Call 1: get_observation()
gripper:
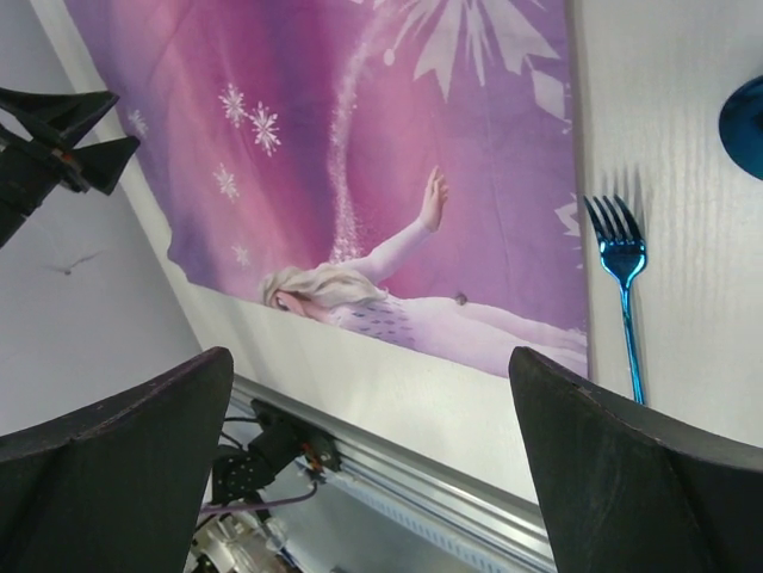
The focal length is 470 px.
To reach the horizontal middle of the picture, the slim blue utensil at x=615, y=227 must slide left.
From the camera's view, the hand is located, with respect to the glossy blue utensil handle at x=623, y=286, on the left.
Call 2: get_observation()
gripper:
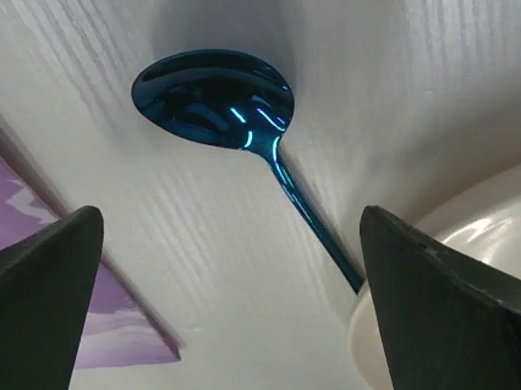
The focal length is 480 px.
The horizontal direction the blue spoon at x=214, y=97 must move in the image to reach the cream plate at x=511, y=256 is right.
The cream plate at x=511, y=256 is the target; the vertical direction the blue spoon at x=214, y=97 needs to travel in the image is down.
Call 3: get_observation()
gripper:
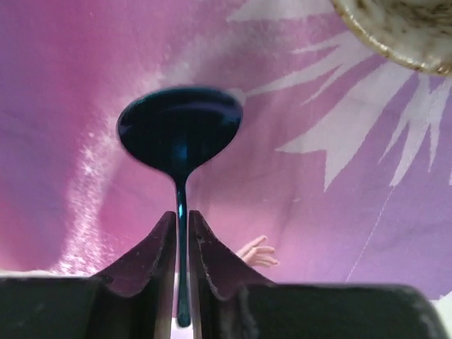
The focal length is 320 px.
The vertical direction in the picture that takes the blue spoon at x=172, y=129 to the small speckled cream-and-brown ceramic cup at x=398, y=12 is up.
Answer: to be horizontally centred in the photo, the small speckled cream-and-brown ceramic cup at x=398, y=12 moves left.
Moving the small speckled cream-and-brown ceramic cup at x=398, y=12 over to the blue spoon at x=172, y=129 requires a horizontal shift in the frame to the left.
